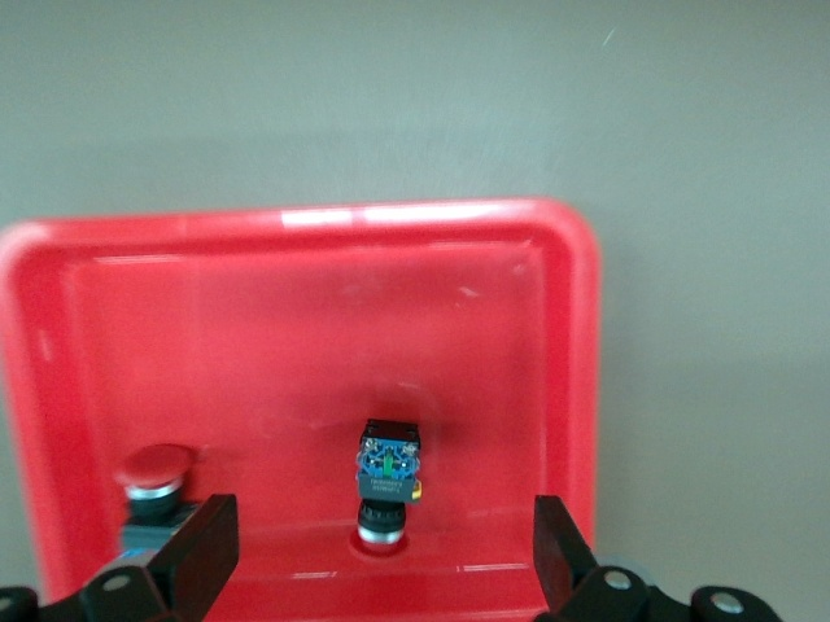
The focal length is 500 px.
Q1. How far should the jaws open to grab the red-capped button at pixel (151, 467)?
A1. approx. 0.038 meters

